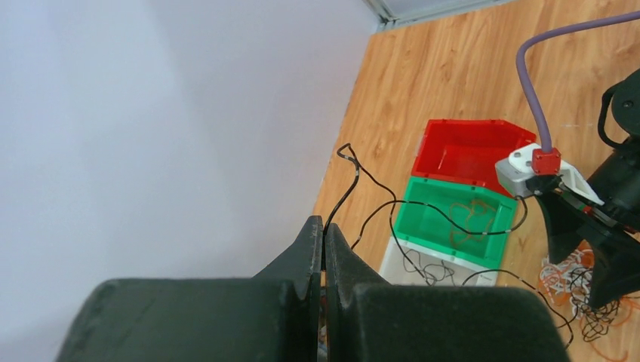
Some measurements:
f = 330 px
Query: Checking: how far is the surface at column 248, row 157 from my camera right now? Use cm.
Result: 73.0 cm.
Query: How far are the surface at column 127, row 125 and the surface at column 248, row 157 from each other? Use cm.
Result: 24.6 cm.
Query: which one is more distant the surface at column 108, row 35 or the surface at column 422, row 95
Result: The surface at column 422, row 95.
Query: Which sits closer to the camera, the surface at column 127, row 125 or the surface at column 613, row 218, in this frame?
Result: The surface at column 613, row 218.
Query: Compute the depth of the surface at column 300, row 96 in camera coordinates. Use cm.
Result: 80.8 cm.
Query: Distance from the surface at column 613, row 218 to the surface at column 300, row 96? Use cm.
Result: 66.2 cm.
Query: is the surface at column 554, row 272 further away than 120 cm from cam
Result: No.
